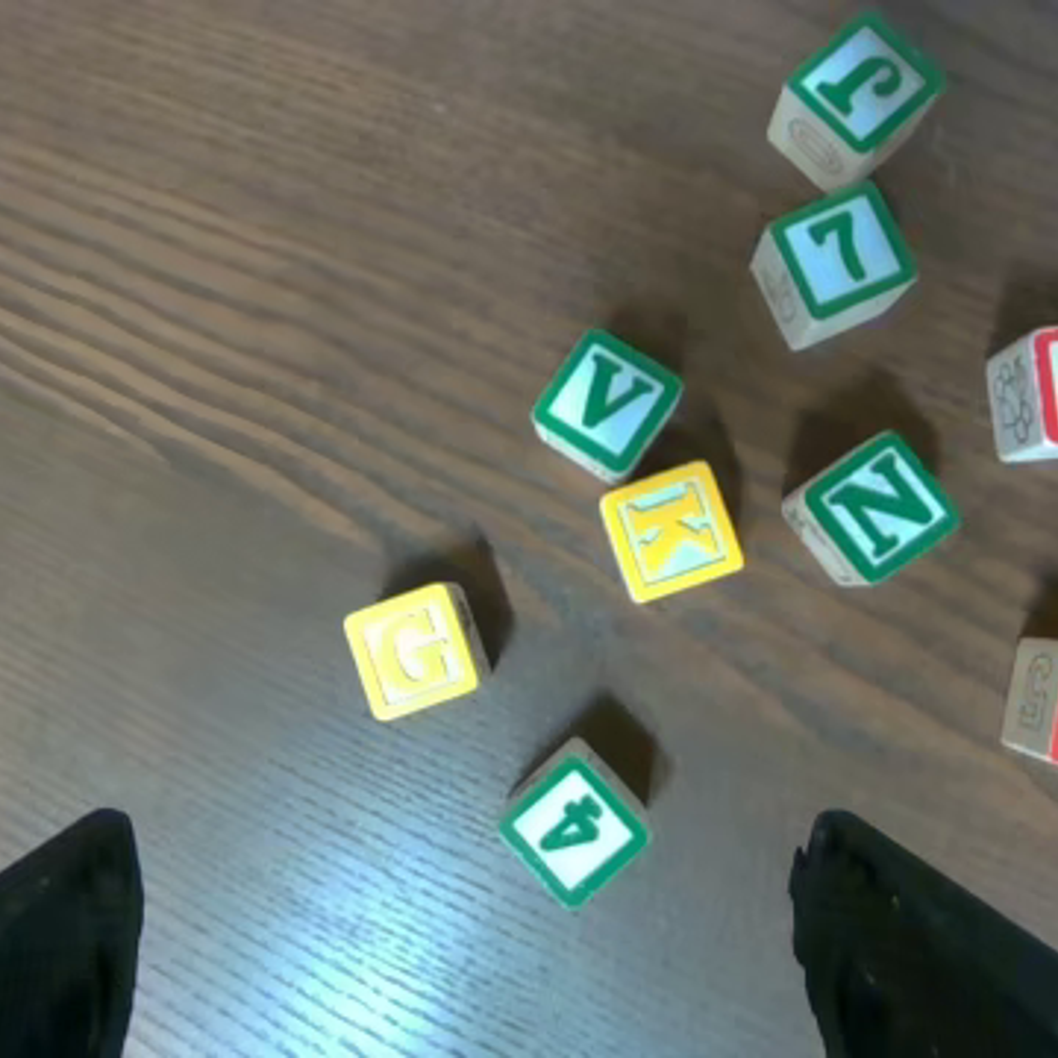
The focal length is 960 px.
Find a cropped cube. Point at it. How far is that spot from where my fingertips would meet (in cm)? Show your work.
Where the fingertips would meet: pixel (450, 868), depth ~ 9.5 cm
Cropped cube: pixel (859, 92), depth ~ 25.0 cm
Ahead = object depth - fingertip depth = 25.0 - 9.5 = 15.5 cm
Right of the fingertips ~ 10.6 cm
Down from the fingertips ~ -14.9 cm
Total distance = sqrt(ahead**2 + right**2 + down**2) = sqrt(15.5**2 + 10.6**2 + (-14.9)**2) = 24.0 cm
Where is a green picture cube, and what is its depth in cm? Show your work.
Position in the image: (612, 395)
Edges: (572, 456), (640, 354)
Span in the image = sqrt((640 - 572)**2 + (456 - 354)**2) = 123 px
Actual span ~ 3.3 cm
Depth = focal length * actual span / span in the image = 960 * 3.3 / 123 = 25.8 cm
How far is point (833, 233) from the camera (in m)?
0.248
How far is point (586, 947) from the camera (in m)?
0.274
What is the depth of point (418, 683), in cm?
25.5
